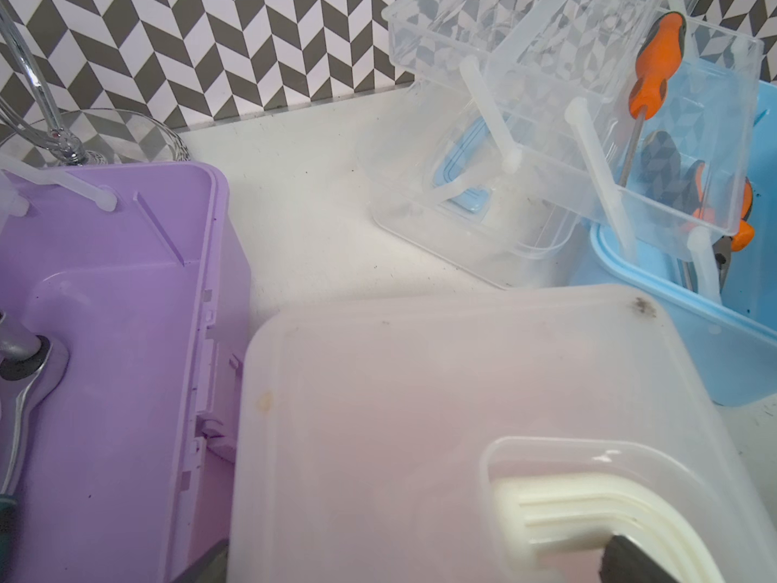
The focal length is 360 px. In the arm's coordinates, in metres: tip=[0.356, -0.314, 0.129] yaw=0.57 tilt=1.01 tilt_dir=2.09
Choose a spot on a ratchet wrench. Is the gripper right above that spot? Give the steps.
Ratchet wrench: at (13, 382)
Where the gripper would land: (377, 553)
Error right in the image ≈ -0.213 m
Error up in the image ≈ 0.081 m
Image right, in the arm's axes = (cos(yaw), sin(yaw)) = (cos(0.57), sin(0.57)) = (0.842, 0.540)
Image up, in the arm's axes = (-sin(yaw), cos(yaw)) = (-0.540, 0.842)
Move = error right × image right + error up × image up = -0.213 × (0.842, 0.540) + 0.081 × (-0.540, 0.842) = (-0.223, -0.047) m
Target = tip + move = (0.356, -0.314) + (-0.223, -0.047) = (0.133, -0.361) m
Distance to move = √((-0.223)² + (-0.047)²) = 0.228 m
Lined up (within 0.02 m)? 0.228 ≥ 0.02, so no
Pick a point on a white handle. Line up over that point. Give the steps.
White handle: at (580, 501)
Where the gripper would land: (377, 553)
Error right in the image ≈ 0.041 m
Error up in the image ≈ 0.007 m
Image right, in the arm's axes = (cos(yaw), sin(yaw)) = (cos(0.57), sin(0.57)) = (0.842, 0.540)
Image up, in the arm's axes = (-sin(yaw), cos(yaw)) = (-0.540, 0.842)
Move = error right × image right + error up × image up = 0.041 × (0.842, 0.540) + 0.007 × (-0.540, 0.842) = (0.031, 0.028) m
Target = tip + move = (0.356, -0.314) + (0.031, 0.028) = (0.387, -0.286) m
Distance to move = √(0.031² + 0.028²) = 0.042 m
Lined up before the move (within 0.02 m)? 0.042 ≥ 0.02, so no
